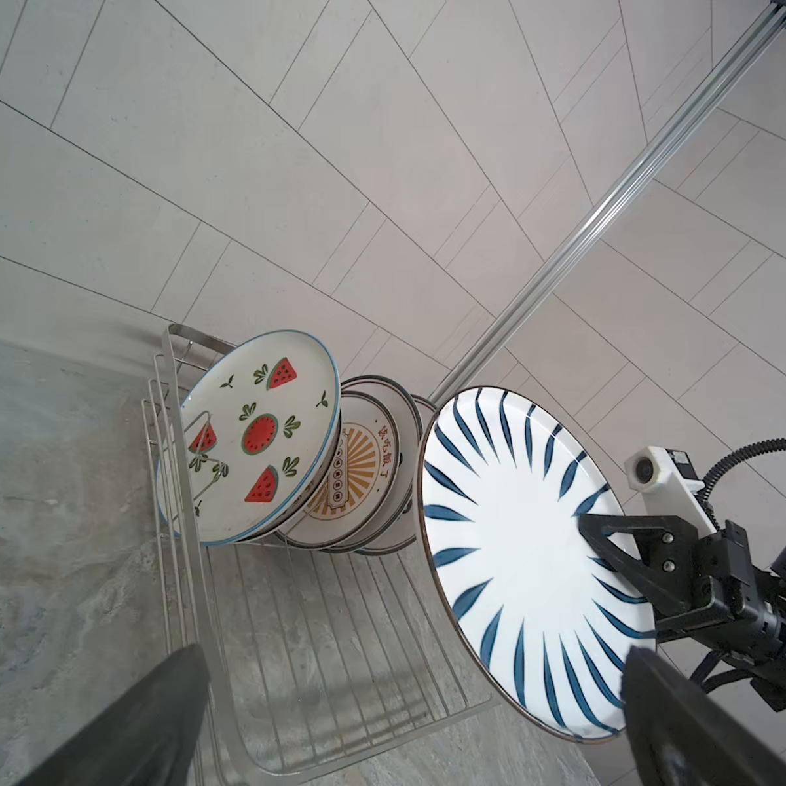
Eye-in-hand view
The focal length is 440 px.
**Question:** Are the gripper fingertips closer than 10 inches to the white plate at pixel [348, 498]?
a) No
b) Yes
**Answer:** a

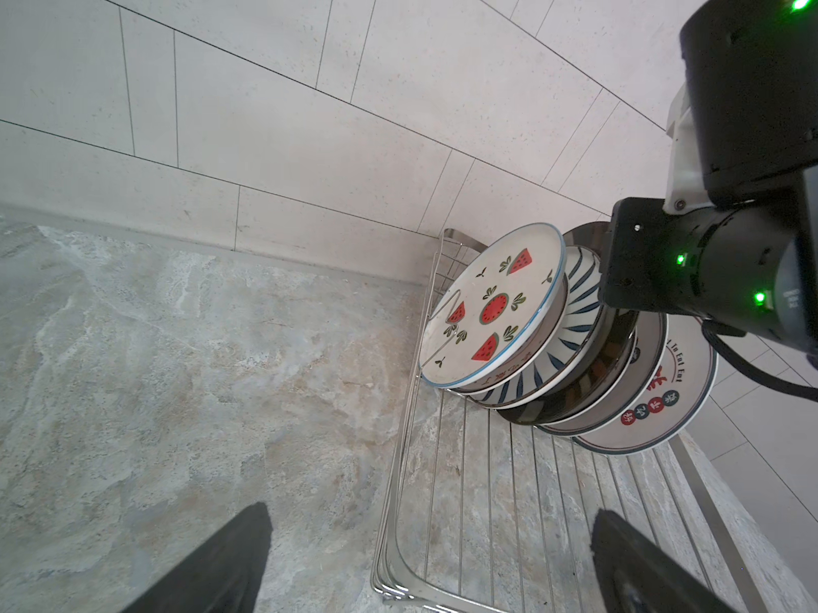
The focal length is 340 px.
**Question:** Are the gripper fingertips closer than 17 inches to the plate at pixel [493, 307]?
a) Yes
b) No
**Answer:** a

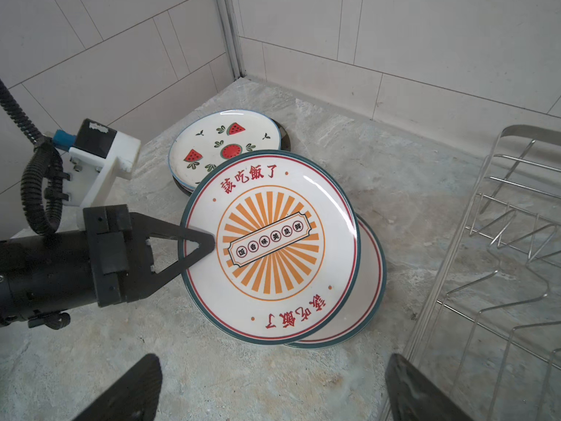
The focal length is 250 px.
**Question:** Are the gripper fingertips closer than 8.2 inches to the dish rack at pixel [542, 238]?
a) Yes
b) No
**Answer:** b

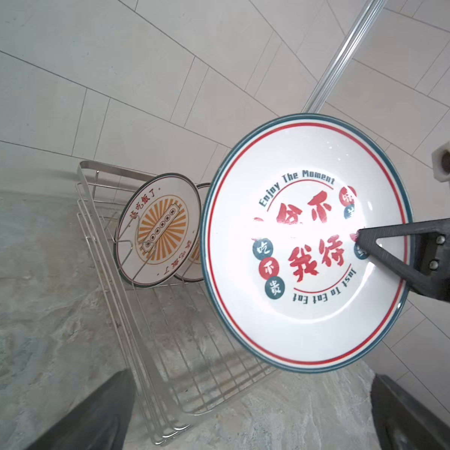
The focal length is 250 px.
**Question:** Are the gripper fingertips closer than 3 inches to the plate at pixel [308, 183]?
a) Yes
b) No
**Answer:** b

